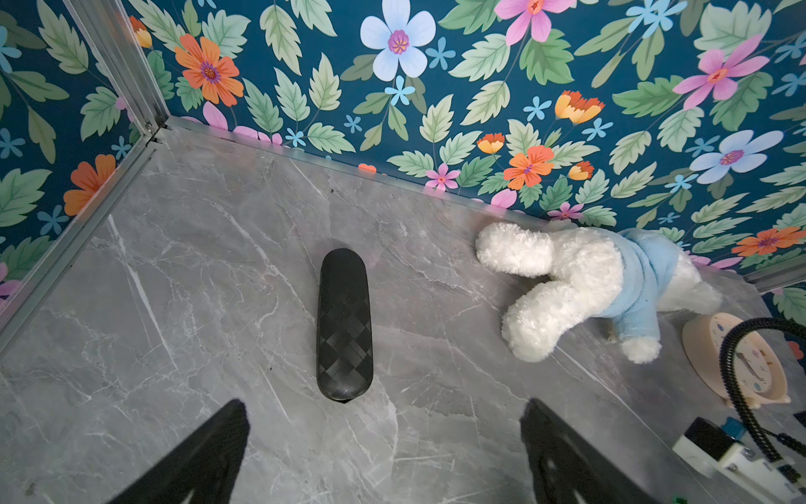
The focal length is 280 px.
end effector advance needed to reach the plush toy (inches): 9.5
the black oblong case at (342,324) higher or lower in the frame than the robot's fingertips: higher
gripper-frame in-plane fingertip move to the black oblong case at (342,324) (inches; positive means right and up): -2.0, -4.6
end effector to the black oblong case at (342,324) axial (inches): 7.1
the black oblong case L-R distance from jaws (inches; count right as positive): -2.0
